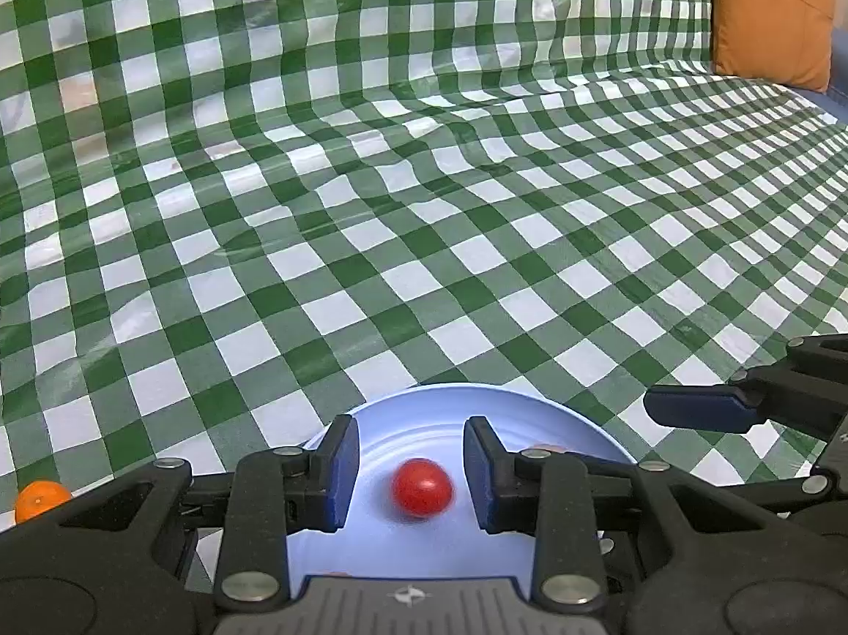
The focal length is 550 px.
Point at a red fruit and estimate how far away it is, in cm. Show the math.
Location: (422, 490)
Edges: (399, 466), (443, 510)
Span in pixels = sqrt((443 - 399)^2 + (510 - 466)^2) = 62 px
Physical span: about 2.9 cm
Distance = focal length * physical span / span in pixels = 550 * 2.9 / 62 = 25.7 cm
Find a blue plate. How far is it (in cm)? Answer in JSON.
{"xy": [381, 543], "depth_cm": 24.2}
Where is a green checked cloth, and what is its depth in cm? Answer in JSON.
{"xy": [235, 126], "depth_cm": 49.6}
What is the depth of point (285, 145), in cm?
48.0
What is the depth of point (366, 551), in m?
0.24
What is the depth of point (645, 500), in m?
0.08
